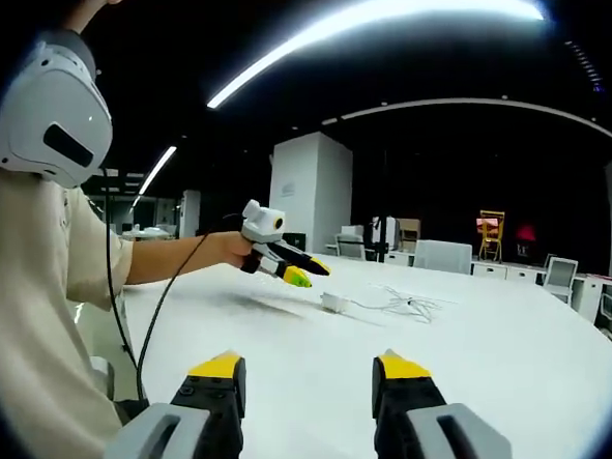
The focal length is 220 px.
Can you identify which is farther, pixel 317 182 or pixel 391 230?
pixel 317 182

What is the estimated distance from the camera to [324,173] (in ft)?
10.598

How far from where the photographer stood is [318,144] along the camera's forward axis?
10.194 ft

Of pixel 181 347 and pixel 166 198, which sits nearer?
pixel 181 347

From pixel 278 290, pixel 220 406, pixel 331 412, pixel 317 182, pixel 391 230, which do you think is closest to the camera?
pixel 220 406

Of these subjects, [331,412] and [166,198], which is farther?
[166,198]

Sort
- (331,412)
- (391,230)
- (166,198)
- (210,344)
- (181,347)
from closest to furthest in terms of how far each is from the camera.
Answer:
(331,412) < (181,347) < (210,344) < (391,230) < (166,198)

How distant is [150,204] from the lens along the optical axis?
482.9cm

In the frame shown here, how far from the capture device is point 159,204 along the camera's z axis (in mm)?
4858

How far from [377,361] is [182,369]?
0.187 metres

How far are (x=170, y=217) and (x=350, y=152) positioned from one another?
15.391ft

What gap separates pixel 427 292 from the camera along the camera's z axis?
535 millimetres

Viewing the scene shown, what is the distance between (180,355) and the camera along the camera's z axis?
18.2 centimetres

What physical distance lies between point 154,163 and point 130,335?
5.389 metres

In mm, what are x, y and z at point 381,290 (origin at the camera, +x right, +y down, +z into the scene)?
(207, 164, 556)

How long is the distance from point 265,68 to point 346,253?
2.339m

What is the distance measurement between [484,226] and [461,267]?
1.462 m

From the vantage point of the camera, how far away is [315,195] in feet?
10.206

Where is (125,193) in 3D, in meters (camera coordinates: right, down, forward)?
(-4.926, -1.144, 4.466)

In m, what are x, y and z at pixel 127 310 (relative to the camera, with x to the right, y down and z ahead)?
(-0.301, 0.126, 0.259)

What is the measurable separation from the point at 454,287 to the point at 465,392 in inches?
23.38

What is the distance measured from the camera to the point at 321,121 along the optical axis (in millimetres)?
3002

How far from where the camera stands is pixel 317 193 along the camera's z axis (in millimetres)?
3139
